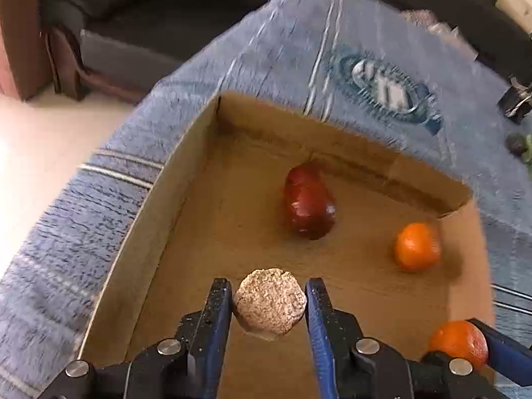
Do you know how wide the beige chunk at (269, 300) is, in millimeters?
Approx. 27 mm.
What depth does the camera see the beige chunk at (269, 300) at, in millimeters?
Approx. 109 mm.
